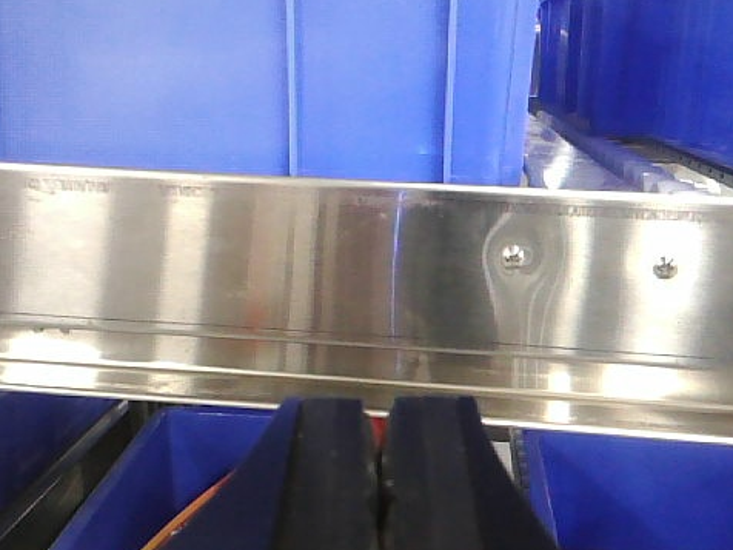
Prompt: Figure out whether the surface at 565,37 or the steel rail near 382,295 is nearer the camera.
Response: Between the steel rail near 382,295 and the surface at 565,37, the lens is nearest to the steel rail near 382,295.

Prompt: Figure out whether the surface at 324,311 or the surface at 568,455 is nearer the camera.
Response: Between the surface at 568,455 and the surface at 324,311, the lens is nearest to the surface at 324,311.

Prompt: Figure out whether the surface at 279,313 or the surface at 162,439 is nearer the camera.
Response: Between the surface at 162,439 and the surface at 279,313, the lens is nearest to the surface at 279,313.

